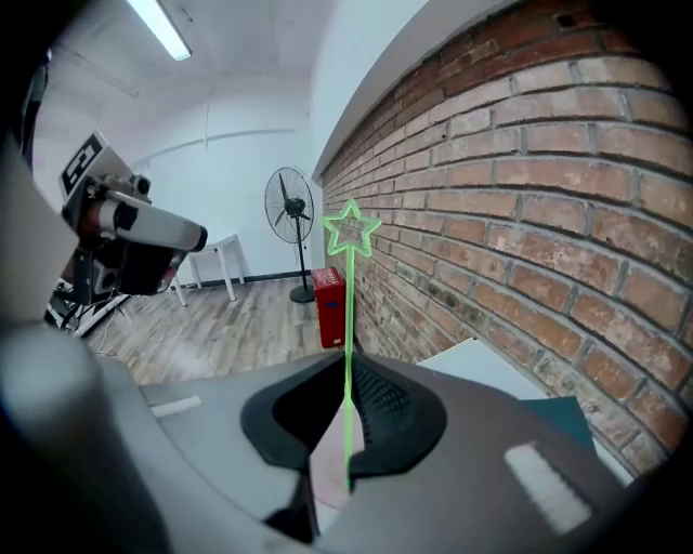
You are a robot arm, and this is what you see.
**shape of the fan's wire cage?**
Round

**how far is the star at [352, 232] from the surface at [336, 280] in real life
Answer in inches. A rough figure will do.**
about 13 inches

**Depth of the surface at [306, 268] from the viewer? Answer in inches. A rough figure will do.**
about 96 inches

**What's the distance to the surface at [253, 353] from the camera position? Answer in inches. A rough figure will do.**
about 43 inches

**Along the viewing direction, how far away is the star at [352, 232]? Answer in inches. A rough figure will do.**
about 40 inches

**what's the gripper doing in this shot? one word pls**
Holding

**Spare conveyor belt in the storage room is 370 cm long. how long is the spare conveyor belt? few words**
370 cm

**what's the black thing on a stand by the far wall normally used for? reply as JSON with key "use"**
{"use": "moving air to cool a room"}

